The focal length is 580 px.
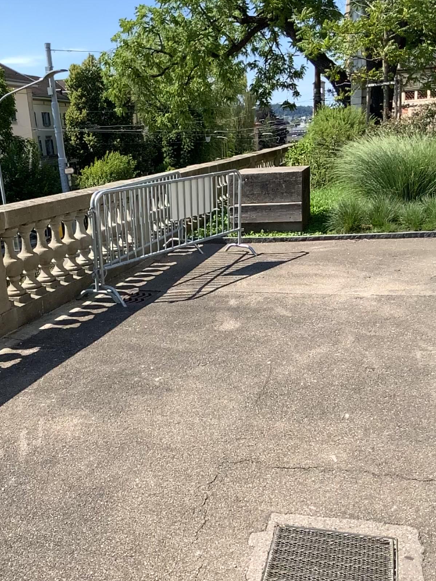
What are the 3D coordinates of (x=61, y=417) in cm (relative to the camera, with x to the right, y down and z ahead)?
(-93, 75, 344)

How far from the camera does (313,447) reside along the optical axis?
2.89 m

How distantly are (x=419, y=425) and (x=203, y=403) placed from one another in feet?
4.00

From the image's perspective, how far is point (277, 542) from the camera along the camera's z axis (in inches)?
87.8

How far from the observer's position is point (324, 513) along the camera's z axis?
238 centimetres

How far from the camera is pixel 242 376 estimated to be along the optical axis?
12.7 feet

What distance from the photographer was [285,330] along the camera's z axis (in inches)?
185

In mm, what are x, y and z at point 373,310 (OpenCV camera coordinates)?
(1312, 172, 4951)

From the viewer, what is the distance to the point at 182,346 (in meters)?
4.52

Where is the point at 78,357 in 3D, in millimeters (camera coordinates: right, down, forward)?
(-1069, 511, 4426)

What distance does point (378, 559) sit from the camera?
2.11 meters

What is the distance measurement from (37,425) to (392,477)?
1.98 m

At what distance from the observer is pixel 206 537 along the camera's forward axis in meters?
2.30

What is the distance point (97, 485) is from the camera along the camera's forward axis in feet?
8.89

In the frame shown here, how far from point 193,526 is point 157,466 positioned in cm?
51
